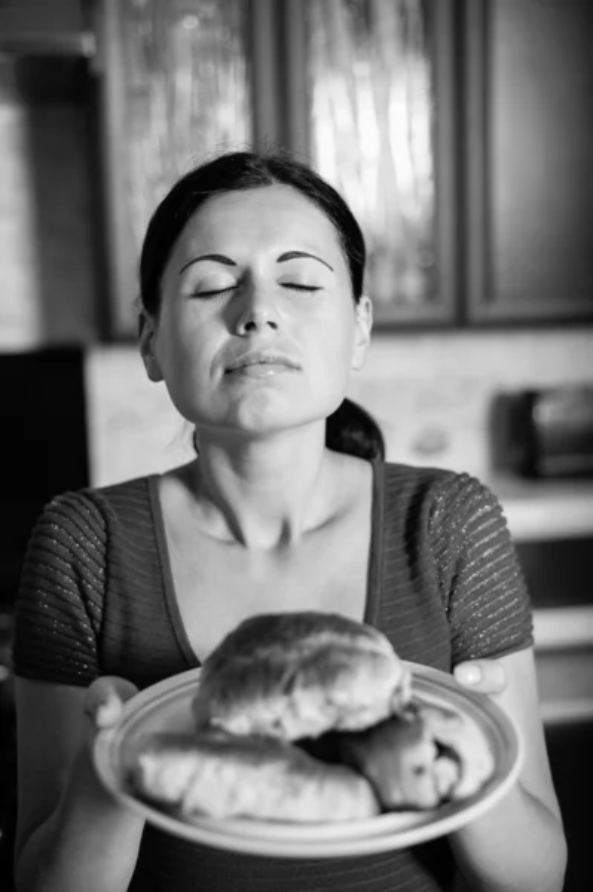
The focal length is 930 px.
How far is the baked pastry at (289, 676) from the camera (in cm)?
60.6
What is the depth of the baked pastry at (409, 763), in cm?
57.2
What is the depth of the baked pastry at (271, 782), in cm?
55.4
